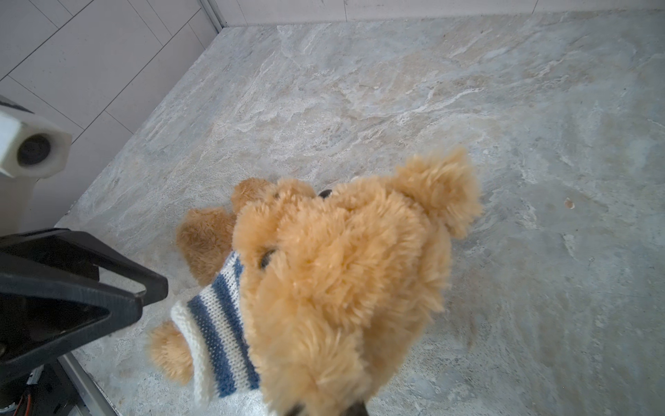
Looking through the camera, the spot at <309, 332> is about 2.8 inches away.
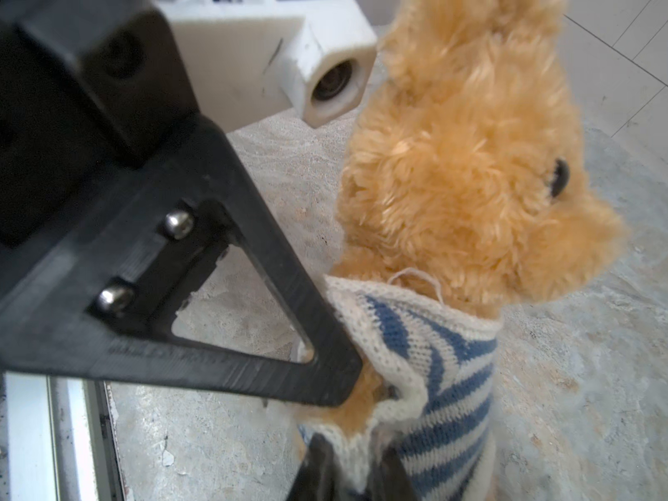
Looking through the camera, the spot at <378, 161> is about 4.0 inches away.
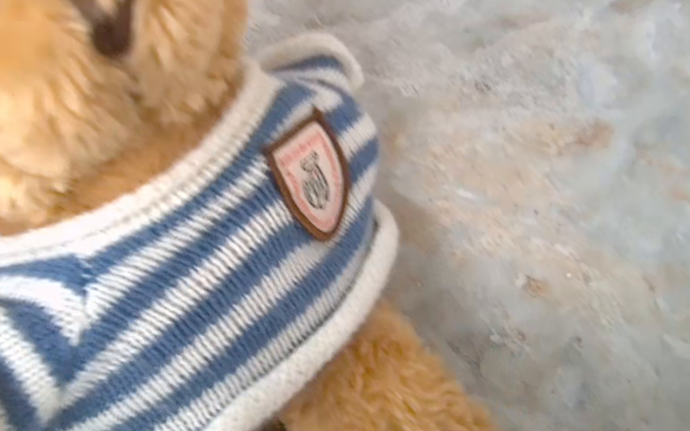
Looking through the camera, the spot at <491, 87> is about 9.9 inches away.
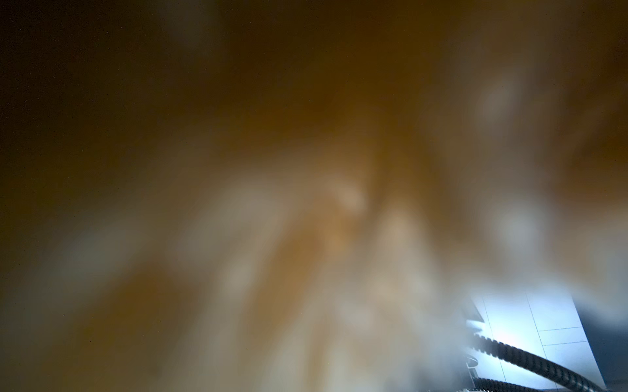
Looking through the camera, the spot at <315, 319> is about 5.7 inches away.
